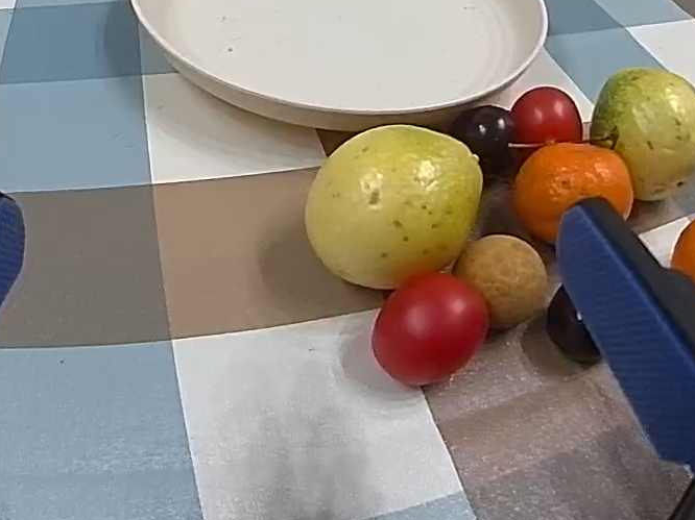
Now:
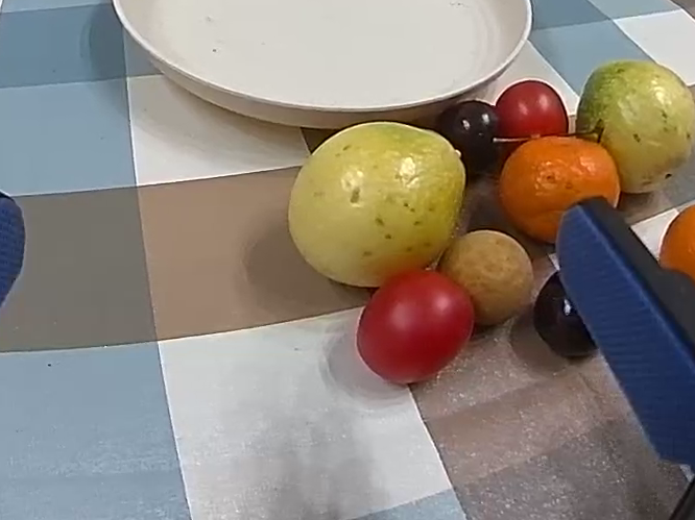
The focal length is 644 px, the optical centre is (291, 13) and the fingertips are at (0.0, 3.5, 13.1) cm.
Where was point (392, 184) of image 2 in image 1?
[411, 187]
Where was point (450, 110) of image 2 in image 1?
[466, 115]
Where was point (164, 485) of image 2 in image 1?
[175, 483]
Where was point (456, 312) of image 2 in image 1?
[471, 315]
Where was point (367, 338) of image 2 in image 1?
[382, 340]
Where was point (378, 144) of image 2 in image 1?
[396, 146]
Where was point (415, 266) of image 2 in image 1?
[431, 268]
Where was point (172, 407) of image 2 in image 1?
[185, 406]
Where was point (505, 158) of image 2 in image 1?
[520, 164]
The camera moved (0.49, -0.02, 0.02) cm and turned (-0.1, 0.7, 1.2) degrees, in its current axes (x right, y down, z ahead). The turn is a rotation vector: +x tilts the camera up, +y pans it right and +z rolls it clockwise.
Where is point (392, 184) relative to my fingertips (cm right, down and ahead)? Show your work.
In image 1: (411, 187)
Lens distortion: too large to triangulate
Depth ≈ 21.0 cm
Right of the camera ≈ 3.4 cm
Down from the camera ≈ 5.8 cm
Offset = (right, down, depth) - fingertips = (3.4, 5.8, 21.0) - (0.0, 3.5, 13.1) = (3.4, 2.3, 7.9) cm
If I closed now, would that point be between the fingertips? no
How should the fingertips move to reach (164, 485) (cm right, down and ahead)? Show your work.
In image 1: (175, 483)
Lens distortion: too large to triangulate
Depth ≈ 15.7 cm
Right of the camera ≈ -3.9 cm
Down from the camera ≈ 14.6 cm
Offset = (right, down, depth) - fingertips = (-3.9, 14.6, 15.7) - (0.0, 3.5, 13.1) = (-3.9, 11.1, 2.6) cm
If I closed now, would that point be between the fingertips? no
